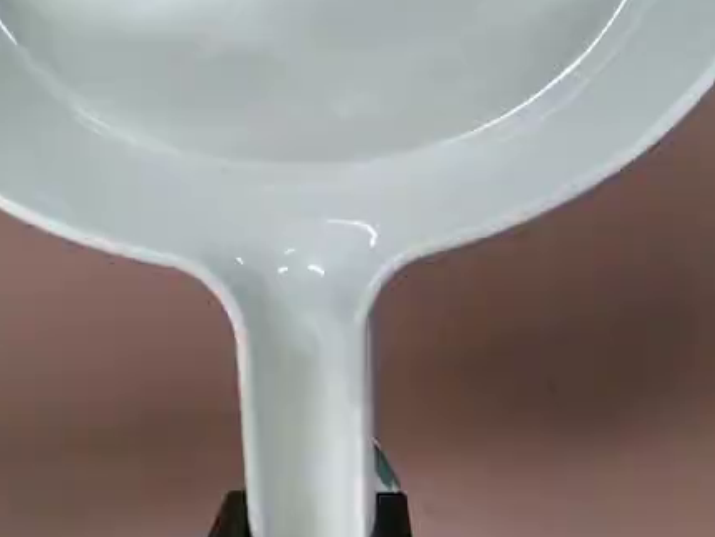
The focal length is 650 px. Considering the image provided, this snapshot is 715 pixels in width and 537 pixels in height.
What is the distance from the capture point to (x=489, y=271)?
0.350 m

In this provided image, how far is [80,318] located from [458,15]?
27.4 cm

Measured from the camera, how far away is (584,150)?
152mm

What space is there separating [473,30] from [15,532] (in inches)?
15.04

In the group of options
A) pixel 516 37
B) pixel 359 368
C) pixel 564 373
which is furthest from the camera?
pixel 564 373

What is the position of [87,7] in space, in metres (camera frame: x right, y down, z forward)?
(-0.079, -0.076, 0.190)

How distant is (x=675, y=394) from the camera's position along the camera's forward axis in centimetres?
35.2

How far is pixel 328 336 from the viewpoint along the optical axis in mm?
147

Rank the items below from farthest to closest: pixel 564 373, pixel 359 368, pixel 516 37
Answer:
pixel 564 373, pixel 516 37, pixel 359 368

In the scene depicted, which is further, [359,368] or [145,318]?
[145,318]

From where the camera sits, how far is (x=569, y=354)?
0.353 metres

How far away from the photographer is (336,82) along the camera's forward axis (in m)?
0.191

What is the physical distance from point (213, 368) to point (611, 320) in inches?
8.73

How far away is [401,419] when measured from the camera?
36.1 centimetres

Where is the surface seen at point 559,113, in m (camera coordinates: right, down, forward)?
(0.054, -0.041, 0.174)

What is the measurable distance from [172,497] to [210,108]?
26.4 centimetres

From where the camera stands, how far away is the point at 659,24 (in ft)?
0.533

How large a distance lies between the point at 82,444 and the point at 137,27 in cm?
26.8

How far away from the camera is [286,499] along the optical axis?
14.4cm

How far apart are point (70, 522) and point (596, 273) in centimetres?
33.7

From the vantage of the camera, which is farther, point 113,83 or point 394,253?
point 113,83

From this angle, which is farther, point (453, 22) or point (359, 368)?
point (453, 22)

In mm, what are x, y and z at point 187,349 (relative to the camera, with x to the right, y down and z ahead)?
(-96, 46, 361)
